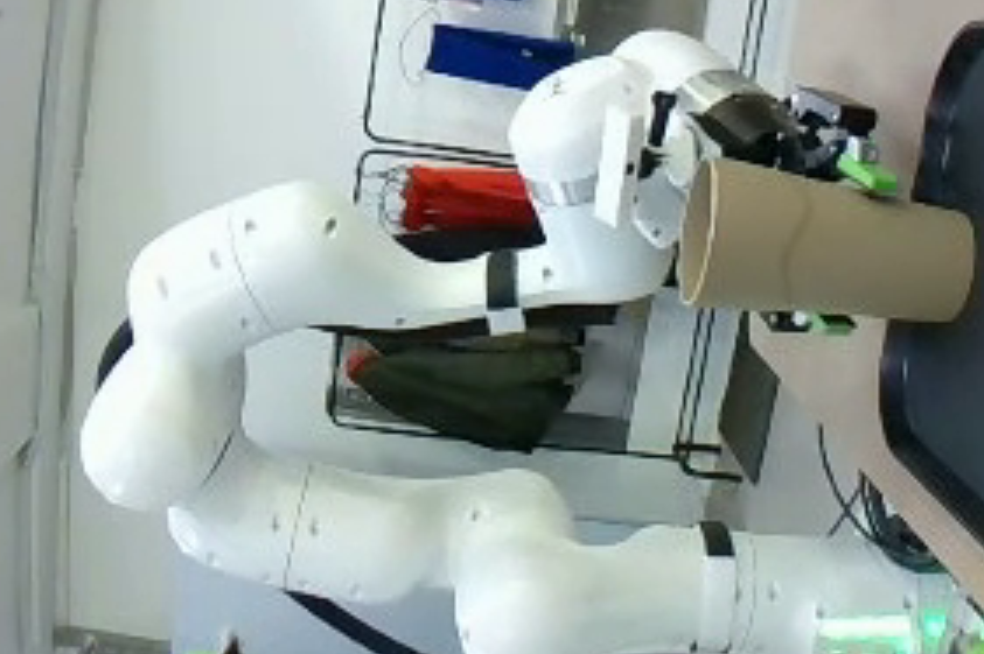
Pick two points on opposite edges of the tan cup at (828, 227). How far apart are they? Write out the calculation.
Actual size ≈ 7.0 cm
Opposite edges: (823, 308), (832, 183)
Apparent size = √((832 − 823)² + (308 − 183)²) = 125 px
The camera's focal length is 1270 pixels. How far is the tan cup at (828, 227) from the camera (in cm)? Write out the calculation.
Distance from the camera = focal length × actual size ÷ apparent size = 1270 × 7.0 ÷ 125 = 71.1 cm
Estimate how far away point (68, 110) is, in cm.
420.6
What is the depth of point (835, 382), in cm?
92.8
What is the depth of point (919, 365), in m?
0.76
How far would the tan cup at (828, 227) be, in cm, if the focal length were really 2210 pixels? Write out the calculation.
Distance from the camera = focal length × actual size ÷ apparent size = 2210 × 7.0 ÷ 125 = 123.8 cm
